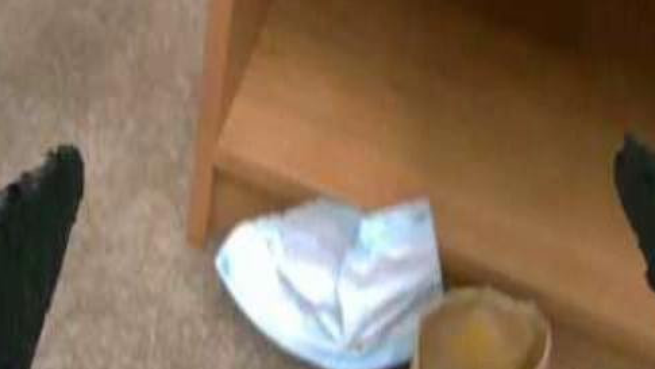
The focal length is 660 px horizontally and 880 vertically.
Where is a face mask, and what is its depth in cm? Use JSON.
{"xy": [335, 283], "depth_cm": 39.1}
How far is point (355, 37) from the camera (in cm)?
47.2
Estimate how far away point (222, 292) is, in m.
0.423
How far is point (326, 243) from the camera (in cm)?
38.9
